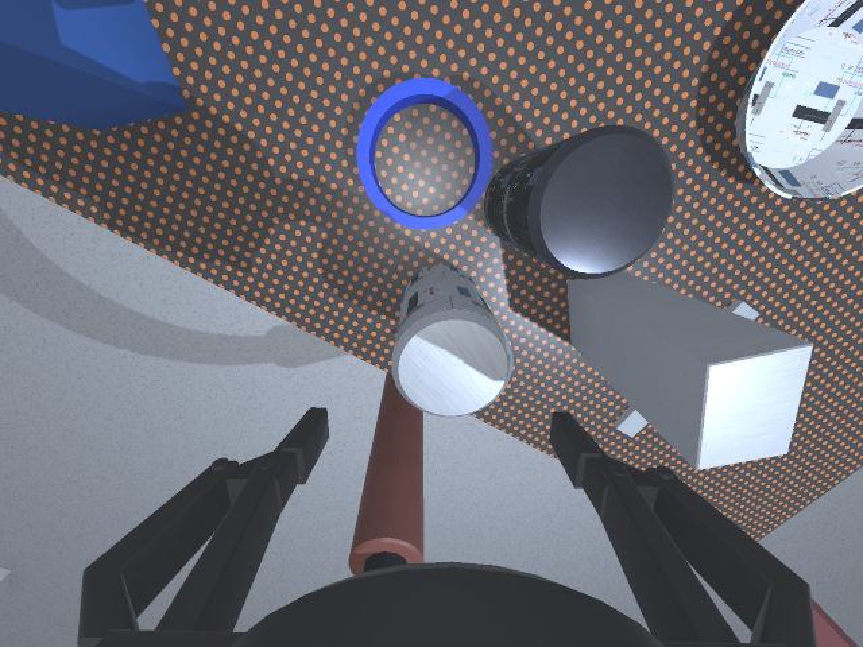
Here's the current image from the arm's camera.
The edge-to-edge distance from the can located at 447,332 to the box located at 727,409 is 8 centimeters.
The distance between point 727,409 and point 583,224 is 11 centimeters.
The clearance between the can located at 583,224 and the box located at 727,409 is 4 centimeters.
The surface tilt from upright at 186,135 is 90 degrees.
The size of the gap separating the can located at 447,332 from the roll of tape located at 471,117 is 3 centimeters.
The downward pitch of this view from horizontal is 68 degrees.
